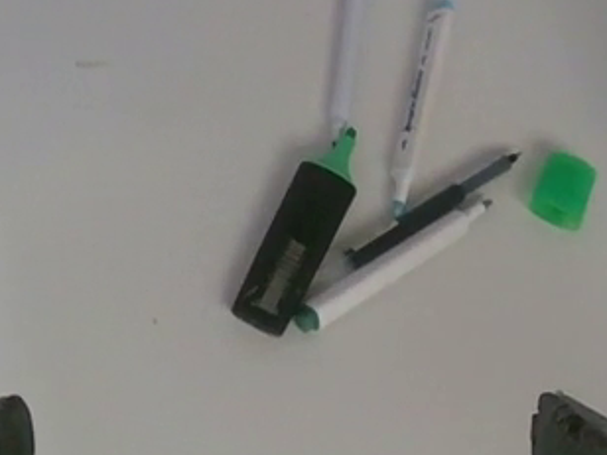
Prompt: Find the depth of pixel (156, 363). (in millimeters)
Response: 339 millimeters

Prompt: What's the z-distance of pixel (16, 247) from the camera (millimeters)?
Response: 336 millimeters

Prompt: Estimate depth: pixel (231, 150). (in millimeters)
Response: 373 millimeters

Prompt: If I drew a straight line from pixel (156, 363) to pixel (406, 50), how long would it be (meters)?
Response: 0.191 meters

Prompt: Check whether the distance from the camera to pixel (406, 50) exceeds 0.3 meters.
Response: yes

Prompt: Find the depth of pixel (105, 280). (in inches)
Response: 13.5 inches

